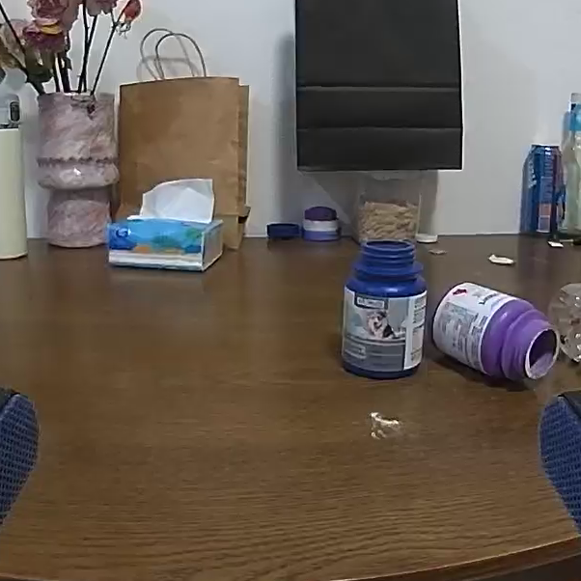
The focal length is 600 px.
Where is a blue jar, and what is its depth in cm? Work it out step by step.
Pixel: (384, 291)
Edges: (380, 377), (388, 241)
Span in pixels = sqrt((388 - 380)**2 + (377 - 241)**2) = 136 px
Actual span ~ 10.2 cm
Distance from the camera = focal length * actual span / span in pixels = 600 * 10.2 / 136 = 45.0 cm
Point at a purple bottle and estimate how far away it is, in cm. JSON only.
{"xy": [481, 327], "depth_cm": 42.3}
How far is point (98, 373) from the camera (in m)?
0.429
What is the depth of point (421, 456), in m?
0.323
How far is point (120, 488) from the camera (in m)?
0.286
